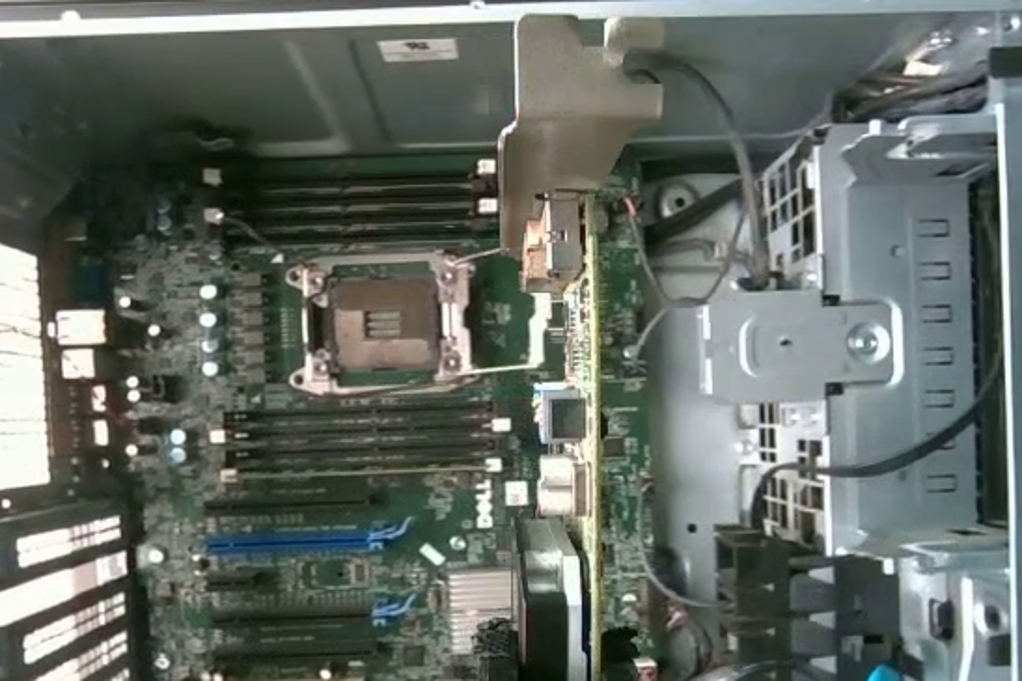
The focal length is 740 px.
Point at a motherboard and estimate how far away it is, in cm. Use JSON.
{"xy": [351, 390], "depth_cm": 39.9}
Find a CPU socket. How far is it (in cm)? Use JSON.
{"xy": [383, 316], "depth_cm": 39.9}
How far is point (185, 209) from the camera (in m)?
0.397
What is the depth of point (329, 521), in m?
0.401
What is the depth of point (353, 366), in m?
0.399
